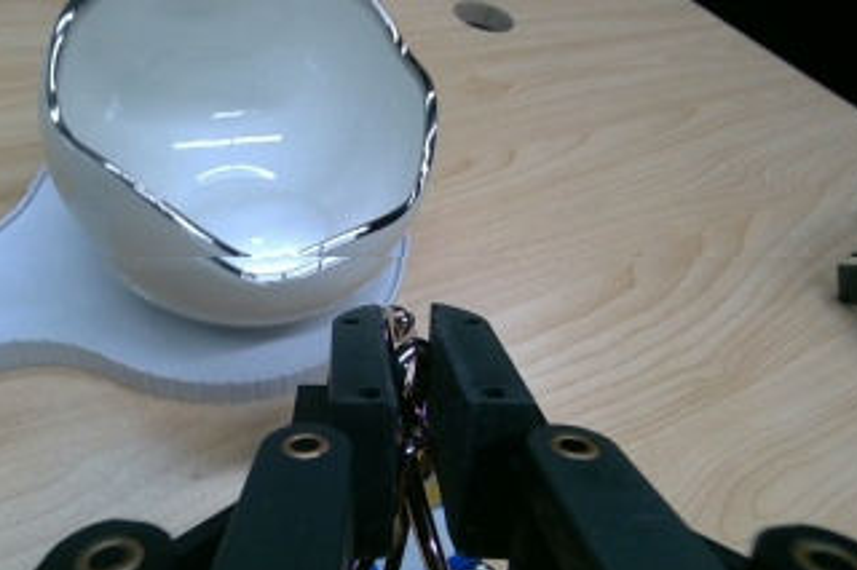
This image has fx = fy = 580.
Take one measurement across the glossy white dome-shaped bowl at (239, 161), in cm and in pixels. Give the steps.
Actual size ~ 12.2 cm
Edges: (49, 163), (432, 163)
Size in pixels = 432 - 49 = 383 px
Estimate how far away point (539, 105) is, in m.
0.39
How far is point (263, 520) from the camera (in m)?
0.06
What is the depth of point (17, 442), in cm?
20.3
